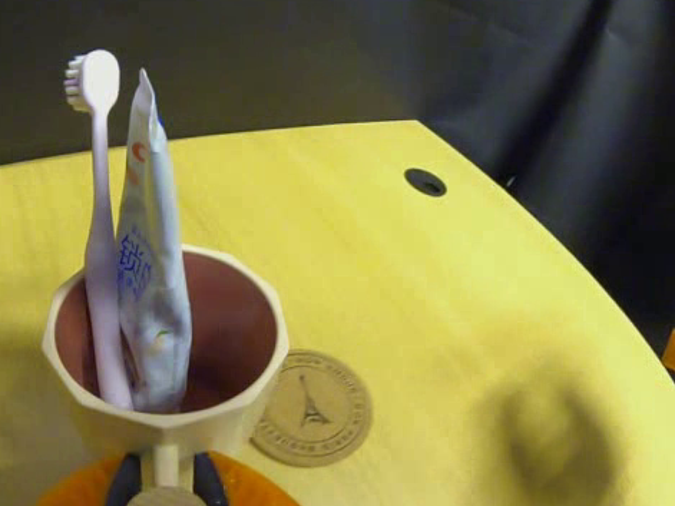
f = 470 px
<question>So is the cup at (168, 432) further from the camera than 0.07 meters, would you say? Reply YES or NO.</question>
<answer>YES</answer>
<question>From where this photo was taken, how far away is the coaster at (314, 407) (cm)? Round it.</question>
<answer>The depth is 28 centimeters.</answer>
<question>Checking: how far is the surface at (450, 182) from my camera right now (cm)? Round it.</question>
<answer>The camera is 57 centimeters from the surface at (450, 182).</answer>
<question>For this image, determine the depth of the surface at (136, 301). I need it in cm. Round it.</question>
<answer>Roughly 12 centimeters.</answer>
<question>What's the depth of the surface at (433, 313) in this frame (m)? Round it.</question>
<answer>Maybe 0.38 meters.</answer>
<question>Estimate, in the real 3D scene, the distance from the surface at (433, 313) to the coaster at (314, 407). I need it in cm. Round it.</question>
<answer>Close to 15 centimeters.</answer>
